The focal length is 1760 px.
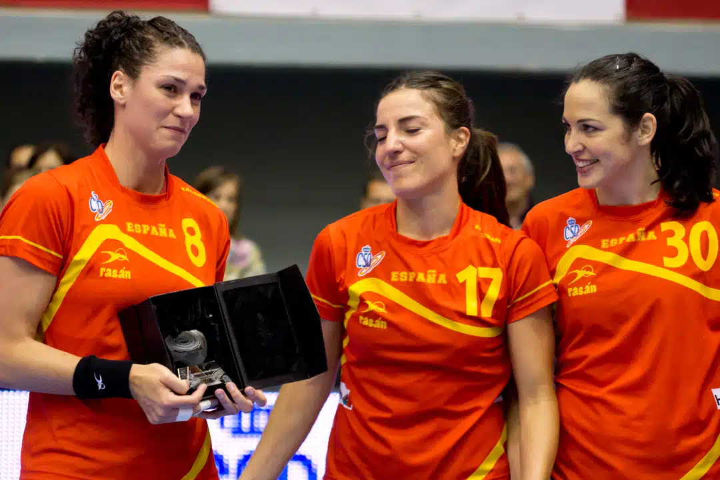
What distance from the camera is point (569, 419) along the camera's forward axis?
434cm

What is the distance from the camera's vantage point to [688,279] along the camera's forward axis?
424cm

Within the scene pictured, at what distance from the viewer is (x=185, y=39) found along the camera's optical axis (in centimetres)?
417

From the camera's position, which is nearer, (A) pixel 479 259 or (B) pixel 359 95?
(A) pixel 479 259

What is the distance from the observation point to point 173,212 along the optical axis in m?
4.24

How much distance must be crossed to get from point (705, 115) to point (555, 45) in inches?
224

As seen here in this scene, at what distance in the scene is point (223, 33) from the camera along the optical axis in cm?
1009

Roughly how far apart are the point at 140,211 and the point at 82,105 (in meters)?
0.38

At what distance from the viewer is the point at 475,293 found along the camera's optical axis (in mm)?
4246

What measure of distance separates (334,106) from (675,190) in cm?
801

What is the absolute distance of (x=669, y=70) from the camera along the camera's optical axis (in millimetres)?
10250

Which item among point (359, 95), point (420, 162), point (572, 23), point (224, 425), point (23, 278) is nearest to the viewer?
point (23, 278)

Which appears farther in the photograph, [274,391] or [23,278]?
[274,391]

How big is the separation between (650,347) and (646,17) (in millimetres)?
6800

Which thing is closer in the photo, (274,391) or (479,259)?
(479,259)

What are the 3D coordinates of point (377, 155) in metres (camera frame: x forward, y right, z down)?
(4.47, 0.04, -0.21)

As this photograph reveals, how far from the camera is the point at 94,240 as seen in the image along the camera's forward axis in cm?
388

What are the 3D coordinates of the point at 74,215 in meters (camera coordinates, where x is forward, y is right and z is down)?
(3.85, -0.62, -0.05)

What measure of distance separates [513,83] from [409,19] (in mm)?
2263

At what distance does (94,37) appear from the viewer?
4199 millimetres

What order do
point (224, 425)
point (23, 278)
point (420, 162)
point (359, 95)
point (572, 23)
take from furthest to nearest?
1. point (359, 95)
2. point (572, 23)
3. point (224, 425)
4. point (420, 162)
5. point (23, 278)

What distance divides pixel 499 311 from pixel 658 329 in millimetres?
379

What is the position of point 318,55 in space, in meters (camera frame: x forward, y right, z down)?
(10.19, -0.24, -1.06)
